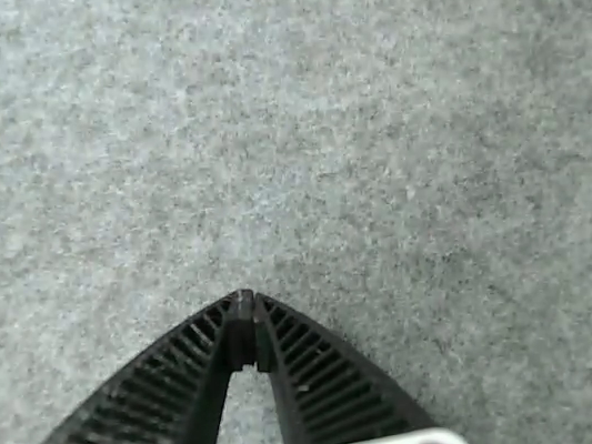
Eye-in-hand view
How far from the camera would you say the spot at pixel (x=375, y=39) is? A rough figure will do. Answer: 14 cm
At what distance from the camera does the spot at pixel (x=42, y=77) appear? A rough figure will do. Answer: 15 cm
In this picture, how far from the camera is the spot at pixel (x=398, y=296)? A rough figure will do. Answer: 13 cm
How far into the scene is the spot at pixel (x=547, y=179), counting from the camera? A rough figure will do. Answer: 13 cm
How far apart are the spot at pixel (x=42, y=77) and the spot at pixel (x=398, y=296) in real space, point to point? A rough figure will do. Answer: 12 cm
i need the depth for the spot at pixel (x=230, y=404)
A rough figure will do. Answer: 13 cm
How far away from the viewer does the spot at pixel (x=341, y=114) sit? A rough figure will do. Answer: 14 cm
